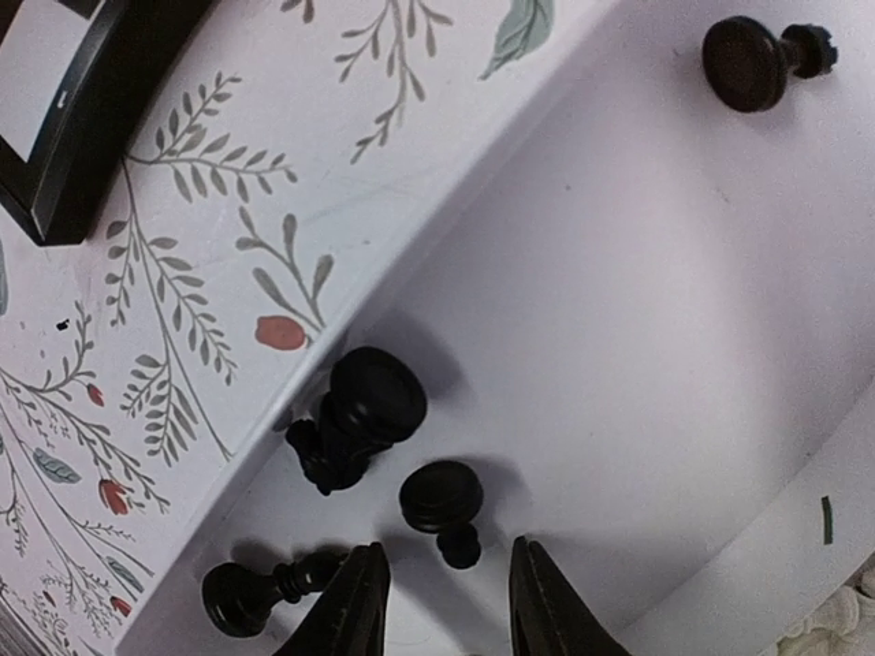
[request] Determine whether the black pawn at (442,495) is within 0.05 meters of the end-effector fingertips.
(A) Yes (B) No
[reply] A
